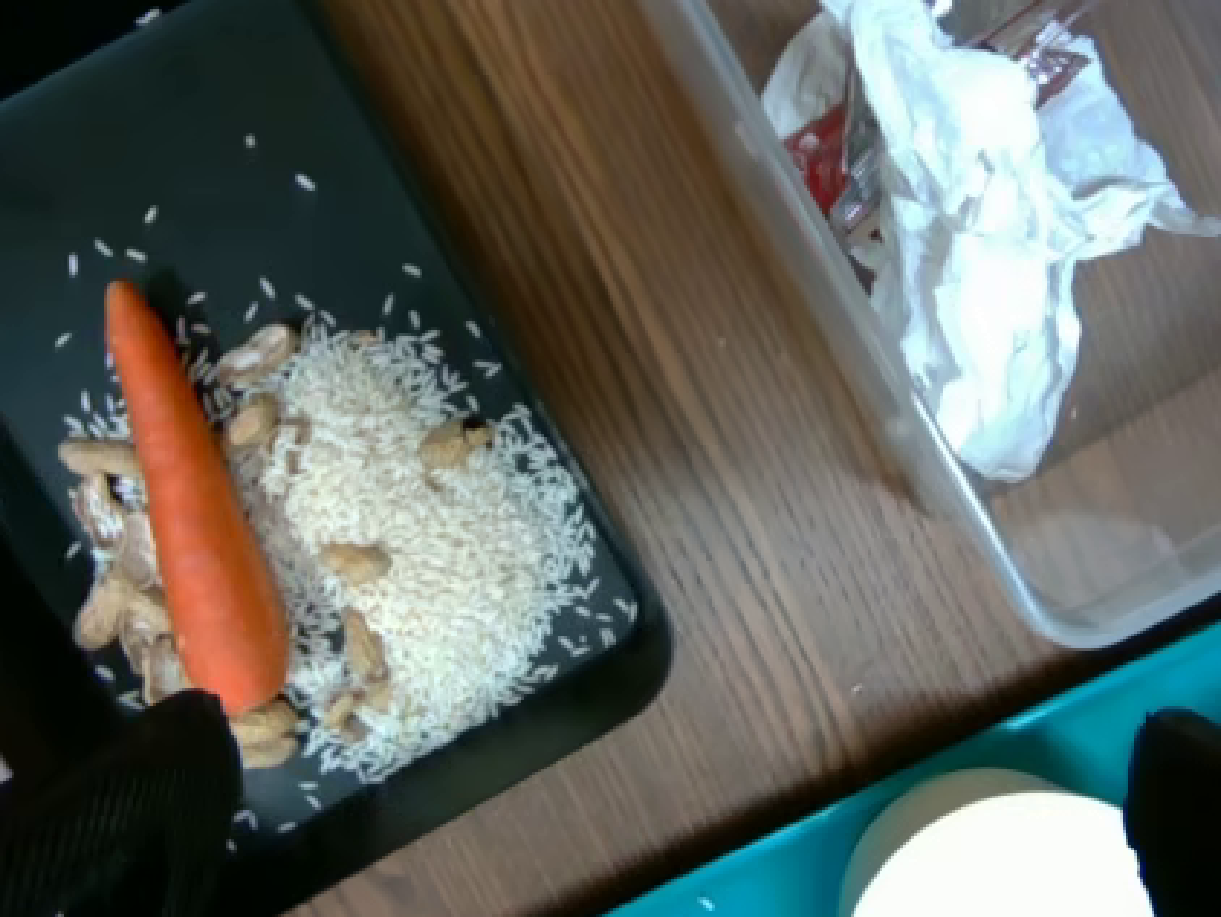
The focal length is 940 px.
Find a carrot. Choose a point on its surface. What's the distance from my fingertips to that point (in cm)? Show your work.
Where the fingertips would meet: at (677, 746), depth ≈ 9.5 cm
Carrot: at (215, 579), depth ≈ 27.9 cm
Forward = object depth − fingertip depth = 27.9 − 9.5 = 18.4 cm
Right of the fingertips ≈ -13.9 cm
Down from the fingertips ≈ 1.6 cm
Total distance = √(forward² + right² + down²) = √(18.4² + (-13.9)² + 1.6²) = 23.1 cm
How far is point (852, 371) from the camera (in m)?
0.311
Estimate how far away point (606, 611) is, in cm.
31.5
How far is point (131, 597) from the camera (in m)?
0.294
